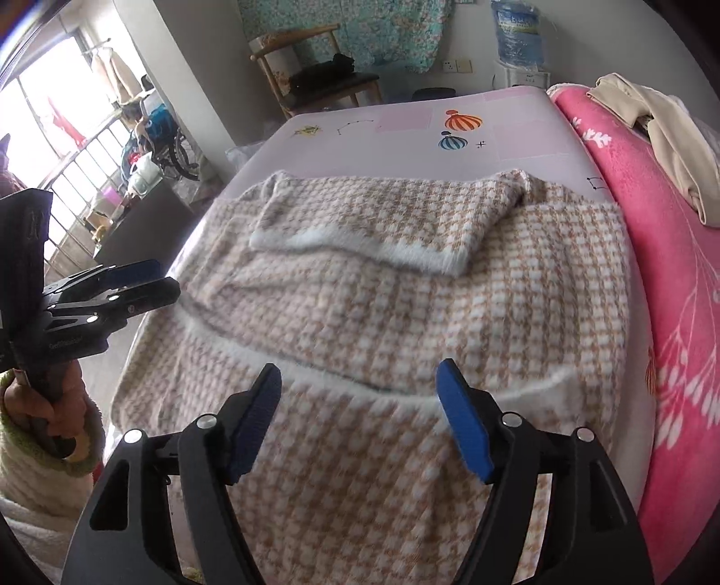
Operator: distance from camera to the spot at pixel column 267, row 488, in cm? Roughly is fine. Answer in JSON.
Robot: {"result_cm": 13}
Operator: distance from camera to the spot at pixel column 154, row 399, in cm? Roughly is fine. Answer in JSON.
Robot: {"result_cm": 22}
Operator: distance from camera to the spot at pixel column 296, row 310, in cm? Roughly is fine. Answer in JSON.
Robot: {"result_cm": 20}
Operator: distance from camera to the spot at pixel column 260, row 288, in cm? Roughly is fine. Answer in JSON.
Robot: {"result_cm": 23}
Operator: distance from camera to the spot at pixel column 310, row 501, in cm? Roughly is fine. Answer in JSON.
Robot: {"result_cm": 13}
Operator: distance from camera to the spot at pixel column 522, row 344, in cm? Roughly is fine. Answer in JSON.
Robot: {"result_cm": 14}
